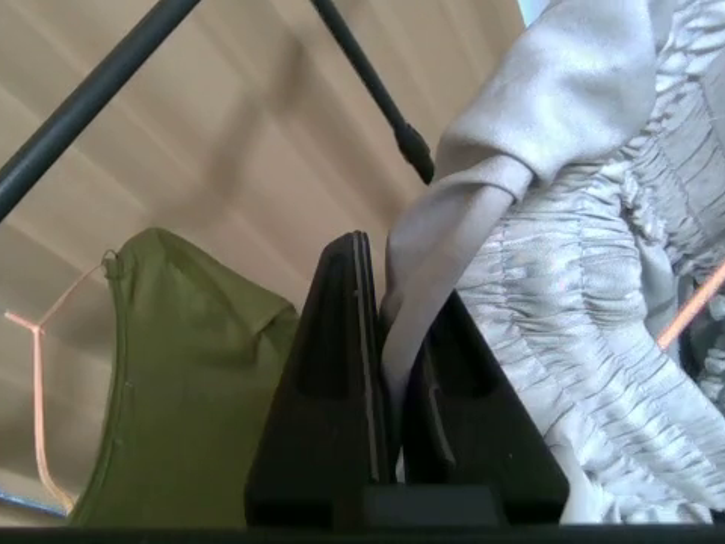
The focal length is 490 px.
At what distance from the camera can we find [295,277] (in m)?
0.75

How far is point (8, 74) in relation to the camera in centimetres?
40.6

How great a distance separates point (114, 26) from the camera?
1.501ft

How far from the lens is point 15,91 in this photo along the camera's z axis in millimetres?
413

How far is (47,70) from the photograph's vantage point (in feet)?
1.40

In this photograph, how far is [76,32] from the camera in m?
0.44

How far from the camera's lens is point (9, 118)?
412mm

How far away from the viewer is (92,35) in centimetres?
44.7
